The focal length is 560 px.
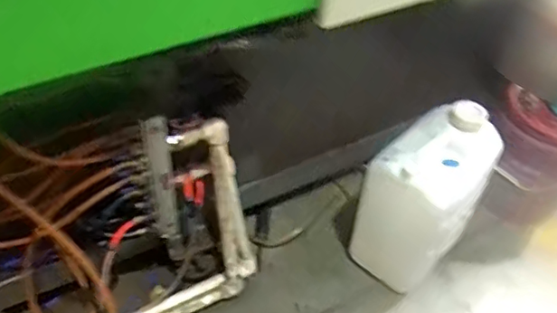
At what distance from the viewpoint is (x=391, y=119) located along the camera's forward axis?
1.696 meters

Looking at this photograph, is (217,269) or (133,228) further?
(217,269)

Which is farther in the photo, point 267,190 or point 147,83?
point 267,190

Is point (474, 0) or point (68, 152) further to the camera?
point (474, 0)

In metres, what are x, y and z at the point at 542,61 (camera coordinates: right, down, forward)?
(0.762, -0.273, 1.627)

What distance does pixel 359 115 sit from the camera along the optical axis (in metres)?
1.703

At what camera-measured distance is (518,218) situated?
5.474 ft

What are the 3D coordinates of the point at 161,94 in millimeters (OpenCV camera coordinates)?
(-236, -125, 1135)

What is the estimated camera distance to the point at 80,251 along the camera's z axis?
1238 mm

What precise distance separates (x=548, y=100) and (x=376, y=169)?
0.642 metres

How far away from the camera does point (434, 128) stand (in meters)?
1.328

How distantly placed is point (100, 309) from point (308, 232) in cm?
61.1

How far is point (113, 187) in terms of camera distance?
1156mm

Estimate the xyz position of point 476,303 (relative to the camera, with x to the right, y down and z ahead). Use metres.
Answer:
(0.532, 0.394, 1.507)

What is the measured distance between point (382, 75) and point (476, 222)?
1.729 feet

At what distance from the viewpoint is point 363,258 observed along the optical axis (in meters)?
1.429

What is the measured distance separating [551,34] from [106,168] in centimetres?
126.8

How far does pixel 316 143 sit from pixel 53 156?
826 millimetres

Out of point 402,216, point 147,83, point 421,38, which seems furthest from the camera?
point 421,38

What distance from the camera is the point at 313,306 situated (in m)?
1.432

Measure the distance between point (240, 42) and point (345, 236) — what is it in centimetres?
73.4

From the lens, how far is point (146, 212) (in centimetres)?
125.0

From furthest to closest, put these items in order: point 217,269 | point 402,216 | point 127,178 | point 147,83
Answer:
point 217,269 → point 402,216 → point 127,178 → point 147,83
